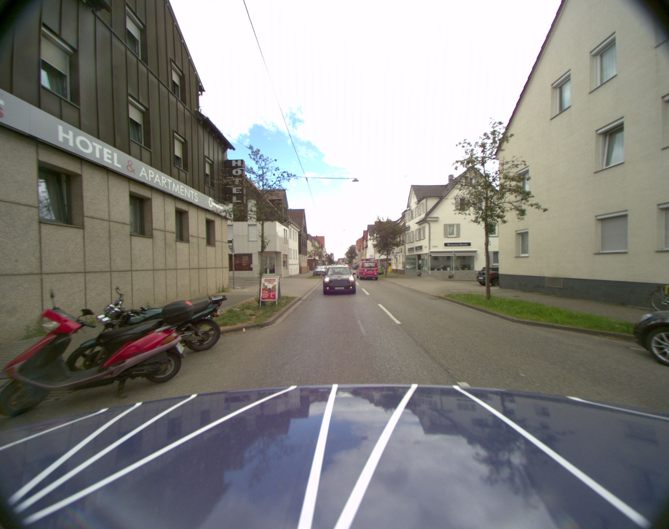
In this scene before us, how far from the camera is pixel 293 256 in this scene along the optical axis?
110ft

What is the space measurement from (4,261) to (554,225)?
16663 mm

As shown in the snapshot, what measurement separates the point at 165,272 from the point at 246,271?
54.7 feet

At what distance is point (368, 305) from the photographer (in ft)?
30.1

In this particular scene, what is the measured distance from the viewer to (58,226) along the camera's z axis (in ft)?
18.9

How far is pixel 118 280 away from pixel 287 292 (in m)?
8.44

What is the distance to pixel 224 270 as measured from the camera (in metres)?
13.1

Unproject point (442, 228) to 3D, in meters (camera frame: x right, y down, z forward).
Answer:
(11.14, -3.97, 24.47)

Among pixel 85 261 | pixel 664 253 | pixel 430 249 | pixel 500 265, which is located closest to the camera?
pixel 85 261

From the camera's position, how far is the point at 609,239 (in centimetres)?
813

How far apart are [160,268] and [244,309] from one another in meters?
3.27

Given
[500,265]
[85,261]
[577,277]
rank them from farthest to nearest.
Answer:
[500,265] → [577,277] → [85,261]

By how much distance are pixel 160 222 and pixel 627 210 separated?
51.3ft

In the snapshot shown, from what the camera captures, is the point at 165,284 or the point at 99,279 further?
the point at 165,284

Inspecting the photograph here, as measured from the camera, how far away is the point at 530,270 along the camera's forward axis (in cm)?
1128

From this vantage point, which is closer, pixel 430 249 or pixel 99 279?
pixel 99 279

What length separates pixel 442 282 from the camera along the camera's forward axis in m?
17.5

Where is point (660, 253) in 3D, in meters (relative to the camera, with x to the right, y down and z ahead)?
(9.27, -0.38, 6.71)

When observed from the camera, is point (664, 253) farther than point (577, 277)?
No

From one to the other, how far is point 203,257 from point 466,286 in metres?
15.0

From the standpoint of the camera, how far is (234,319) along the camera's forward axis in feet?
24.0

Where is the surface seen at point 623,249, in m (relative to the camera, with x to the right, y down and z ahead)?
(9.48, -0.59, 7.73)

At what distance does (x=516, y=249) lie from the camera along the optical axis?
1220 cm
